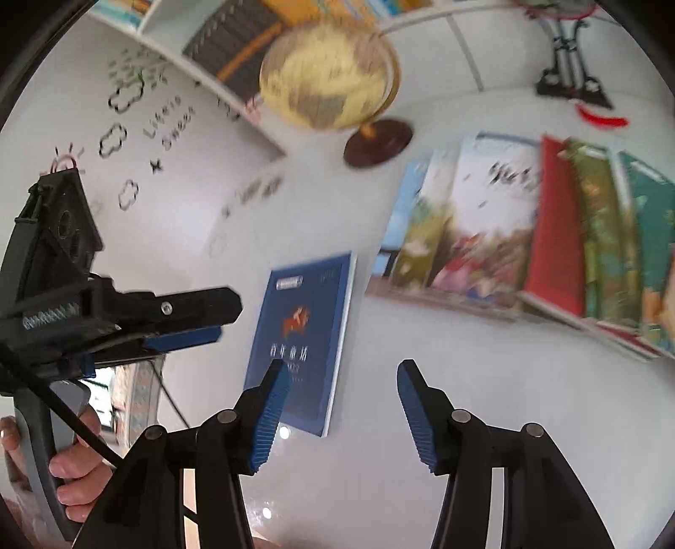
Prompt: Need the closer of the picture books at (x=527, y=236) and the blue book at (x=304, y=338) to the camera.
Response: The picture books.

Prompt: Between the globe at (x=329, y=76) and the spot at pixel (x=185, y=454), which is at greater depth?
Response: The globe at (x=329, y=76).

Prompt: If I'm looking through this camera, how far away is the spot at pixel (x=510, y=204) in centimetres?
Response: 21.8 centimetres.

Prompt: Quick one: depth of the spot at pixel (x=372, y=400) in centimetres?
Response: 25.7 centimetres.

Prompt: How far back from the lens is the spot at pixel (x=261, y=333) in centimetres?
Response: 39.2 centimetres.

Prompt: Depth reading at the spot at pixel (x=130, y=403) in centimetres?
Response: 109.4 centimetres.

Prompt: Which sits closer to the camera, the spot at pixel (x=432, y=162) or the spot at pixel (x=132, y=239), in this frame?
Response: The spot at pixel (x=432, y=162).

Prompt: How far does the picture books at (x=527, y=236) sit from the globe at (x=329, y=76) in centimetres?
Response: 29.0 centimetres.

